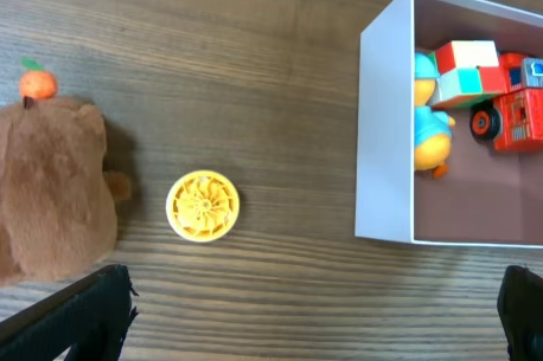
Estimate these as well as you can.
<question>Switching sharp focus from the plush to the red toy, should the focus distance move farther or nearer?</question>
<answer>farther</answer>
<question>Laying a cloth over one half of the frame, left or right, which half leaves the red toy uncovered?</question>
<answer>left</answer>
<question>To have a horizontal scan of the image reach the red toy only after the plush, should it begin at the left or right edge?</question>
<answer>left</answer>
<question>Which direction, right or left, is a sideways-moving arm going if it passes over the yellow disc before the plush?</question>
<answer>left</answer>
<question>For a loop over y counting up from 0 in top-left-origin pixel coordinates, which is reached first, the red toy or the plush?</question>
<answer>the red toy</answer>
